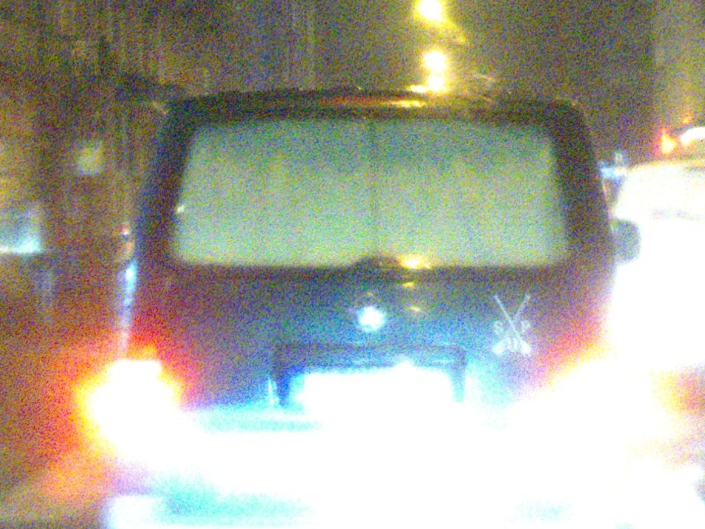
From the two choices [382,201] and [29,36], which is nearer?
[382,201]

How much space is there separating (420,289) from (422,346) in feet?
0.61

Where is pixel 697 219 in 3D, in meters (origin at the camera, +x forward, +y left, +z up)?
(19.51, -2.54, 0.33)

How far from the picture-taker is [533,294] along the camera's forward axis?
342 inches

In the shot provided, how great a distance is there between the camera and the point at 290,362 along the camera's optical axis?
8.75 metres

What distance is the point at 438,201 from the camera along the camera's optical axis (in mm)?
8857

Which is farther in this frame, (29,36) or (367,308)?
(29,36)

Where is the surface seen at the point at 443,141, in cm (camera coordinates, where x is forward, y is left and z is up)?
(882, -30, 40)

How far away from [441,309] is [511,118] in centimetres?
69

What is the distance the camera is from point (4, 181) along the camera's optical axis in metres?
47.1

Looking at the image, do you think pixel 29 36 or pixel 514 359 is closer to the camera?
pixel 514 359

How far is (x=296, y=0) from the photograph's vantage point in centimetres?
881

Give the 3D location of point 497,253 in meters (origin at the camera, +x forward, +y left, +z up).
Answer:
(8.77, -0.48, 0.03)

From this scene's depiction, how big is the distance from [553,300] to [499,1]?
0.99 m

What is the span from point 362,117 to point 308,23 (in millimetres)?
357

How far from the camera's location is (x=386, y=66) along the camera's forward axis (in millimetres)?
8766

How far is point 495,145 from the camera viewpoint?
8.88m

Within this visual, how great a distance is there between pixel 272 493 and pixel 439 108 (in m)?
1.37

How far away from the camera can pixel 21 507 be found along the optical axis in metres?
13.5

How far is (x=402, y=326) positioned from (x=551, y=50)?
1.02 meters

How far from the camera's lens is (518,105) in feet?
29.0
